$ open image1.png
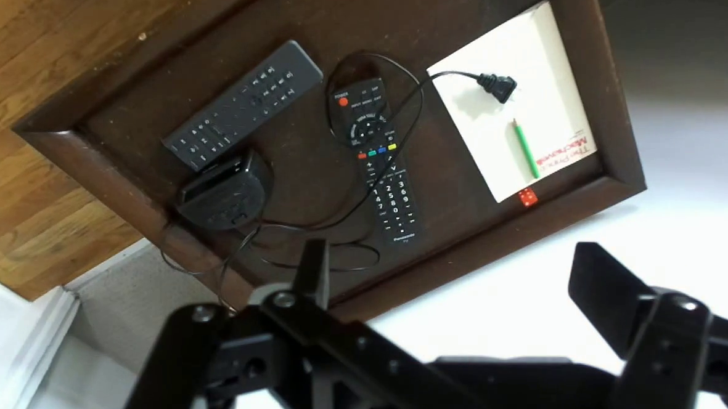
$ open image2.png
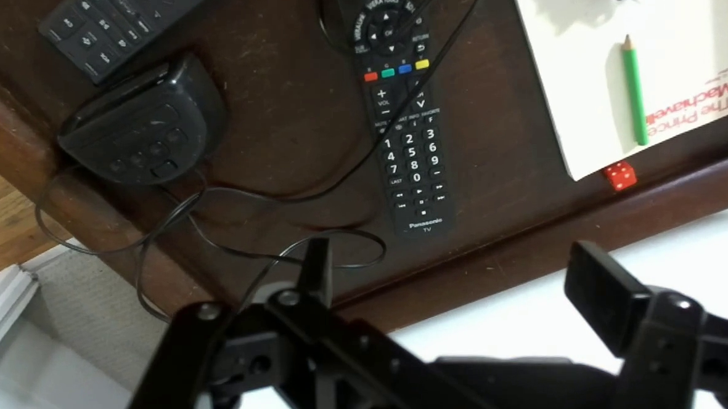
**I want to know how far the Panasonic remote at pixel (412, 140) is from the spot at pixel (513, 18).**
0.098 m

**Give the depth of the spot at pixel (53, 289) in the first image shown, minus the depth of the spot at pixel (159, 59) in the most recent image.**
1.190 m

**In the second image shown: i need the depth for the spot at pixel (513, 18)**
0.284 m

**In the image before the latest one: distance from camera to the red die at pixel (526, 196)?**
0.530 m

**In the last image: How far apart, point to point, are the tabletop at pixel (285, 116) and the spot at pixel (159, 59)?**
0.087 m

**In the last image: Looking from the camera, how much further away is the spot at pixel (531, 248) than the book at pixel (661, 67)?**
0.082 m

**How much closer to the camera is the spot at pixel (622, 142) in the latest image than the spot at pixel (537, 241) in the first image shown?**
0.219 m

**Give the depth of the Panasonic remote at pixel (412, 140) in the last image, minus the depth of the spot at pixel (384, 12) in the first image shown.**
-0.105 m

